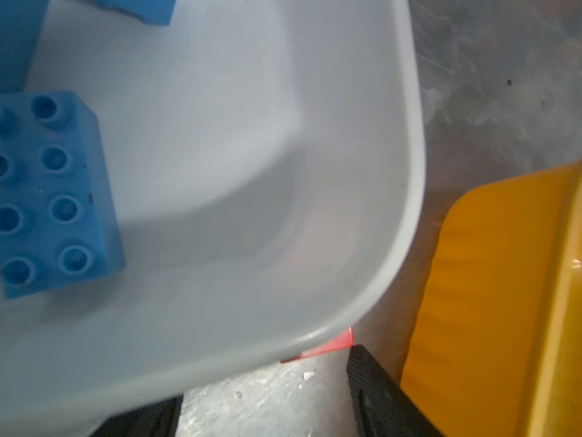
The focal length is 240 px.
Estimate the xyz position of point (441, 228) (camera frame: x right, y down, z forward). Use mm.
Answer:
(94, 6, 162)

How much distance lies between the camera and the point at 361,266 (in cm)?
7.5

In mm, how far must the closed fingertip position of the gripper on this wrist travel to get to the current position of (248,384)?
37

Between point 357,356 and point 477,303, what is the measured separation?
7.1 cm

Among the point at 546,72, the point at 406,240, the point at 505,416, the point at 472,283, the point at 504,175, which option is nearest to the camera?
the point at 406,240

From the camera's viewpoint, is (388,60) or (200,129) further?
(200,129)

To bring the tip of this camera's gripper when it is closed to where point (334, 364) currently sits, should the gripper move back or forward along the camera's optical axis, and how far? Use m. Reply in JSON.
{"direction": "forward", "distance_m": 0.041}

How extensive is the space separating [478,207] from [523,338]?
66 mm

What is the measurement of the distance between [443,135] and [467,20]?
82mm

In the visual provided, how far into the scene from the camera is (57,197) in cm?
7.7

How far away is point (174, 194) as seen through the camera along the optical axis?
0.109 meters

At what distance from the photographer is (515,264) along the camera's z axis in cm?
11.0

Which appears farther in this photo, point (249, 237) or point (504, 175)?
point (504, 175)

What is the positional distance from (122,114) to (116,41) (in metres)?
0.032

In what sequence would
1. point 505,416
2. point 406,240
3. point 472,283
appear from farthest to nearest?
point 472,283 > point 505,416 > point 406,240

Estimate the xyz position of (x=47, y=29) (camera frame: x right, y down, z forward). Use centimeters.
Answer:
(-10.4, -7.5, 9.6)

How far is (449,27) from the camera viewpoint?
175mm

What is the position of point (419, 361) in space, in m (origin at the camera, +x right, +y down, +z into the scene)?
(0.069, 0.073, 0.138)

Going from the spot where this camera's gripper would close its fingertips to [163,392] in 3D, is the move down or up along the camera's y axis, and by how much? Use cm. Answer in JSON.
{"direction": "up", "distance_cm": 1.6}

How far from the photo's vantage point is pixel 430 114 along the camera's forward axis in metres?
0.165

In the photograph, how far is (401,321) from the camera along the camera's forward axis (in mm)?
150

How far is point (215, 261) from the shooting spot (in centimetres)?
11.3

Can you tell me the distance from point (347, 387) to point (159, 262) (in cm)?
11.7

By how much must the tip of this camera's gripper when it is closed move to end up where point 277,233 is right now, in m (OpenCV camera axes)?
(0.001, -0.044, 0.032)

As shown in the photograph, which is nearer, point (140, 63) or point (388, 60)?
point (388, 60)

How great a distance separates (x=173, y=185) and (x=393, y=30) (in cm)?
9.9

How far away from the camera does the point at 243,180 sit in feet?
0.393
